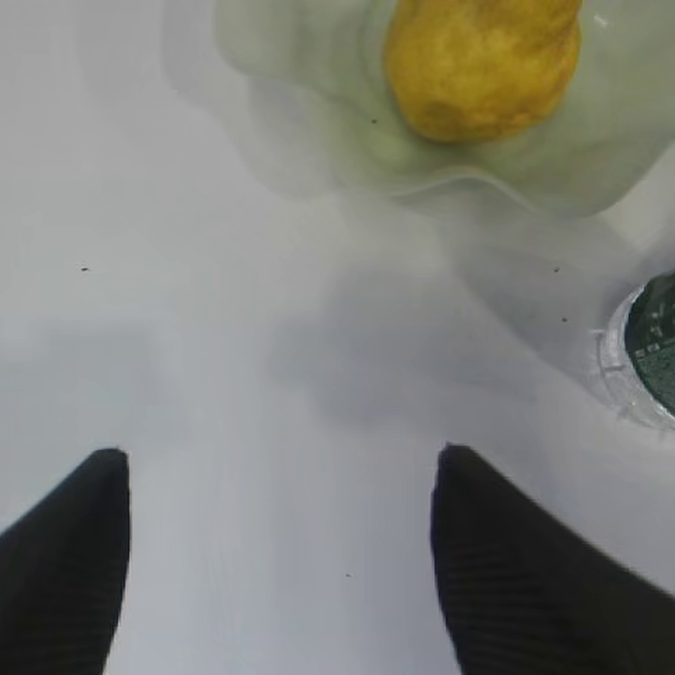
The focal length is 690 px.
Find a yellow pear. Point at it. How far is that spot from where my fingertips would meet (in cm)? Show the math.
Where the fingertips would meet: pixel (281, 497), depth ~ 12.0 cm
Yellow pear: pixel (477, 63), depth ~ 25.4 cm
Ahead = object depth - fingertip depth = 25.4 - 12.0 = 13.4 cm
Right of the fingertips ~ 7.4 cm
Down from the fingertips ~ -12.3 cm
Straight-line distance = sqrt(ahead**2 + right**2 + down**2) = sqrt(13.4**2 + 7.4**2 + (-12.3)**2) = 19.6 cm
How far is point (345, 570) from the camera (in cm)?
25.5
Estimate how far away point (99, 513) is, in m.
0.100
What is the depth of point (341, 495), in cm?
26.3
